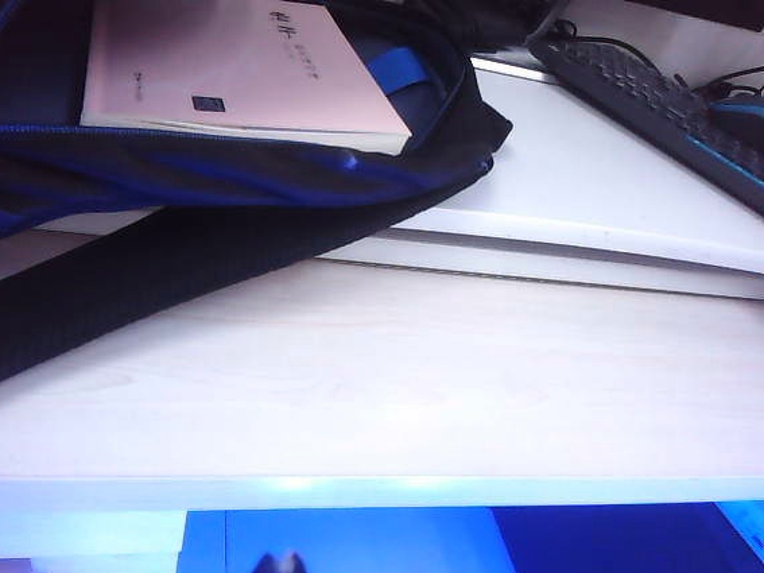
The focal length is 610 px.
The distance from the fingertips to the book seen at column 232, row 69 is 31 cm.
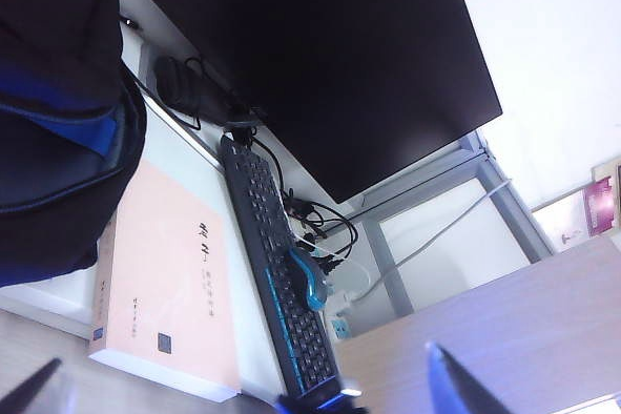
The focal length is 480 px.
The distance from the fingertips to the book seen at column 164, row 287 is 35 cm.
